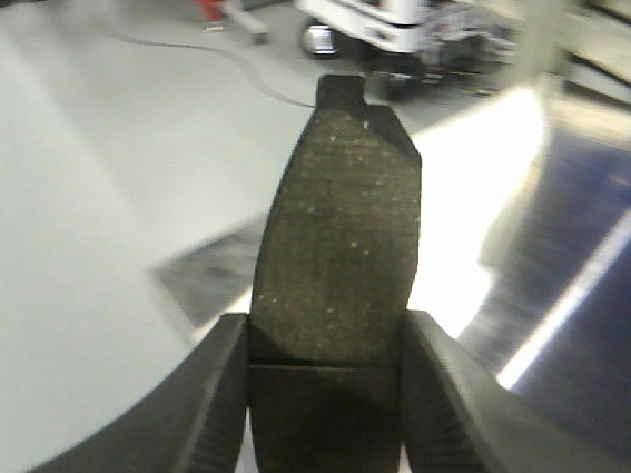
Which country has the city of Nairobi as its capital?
Nairobi is the capital of Kenya.

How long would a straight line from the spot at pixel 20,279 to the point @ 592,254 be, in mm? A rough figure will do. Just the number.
1567

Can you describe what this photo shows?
A dark, paddle-shaped object with a narrow tip is in the center, with two dark gripper fingers at the bottom of the view. Behind it is a blurry indoor scene with pale grey surfaces, bright glare and a dark bluish area on the right. Some wheeled or mechanical-looking equipment and a cable can be seen near the top.

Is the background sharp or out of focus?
The background is out of focus.

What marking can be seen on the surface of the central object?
It has thin, faint lines running across it.

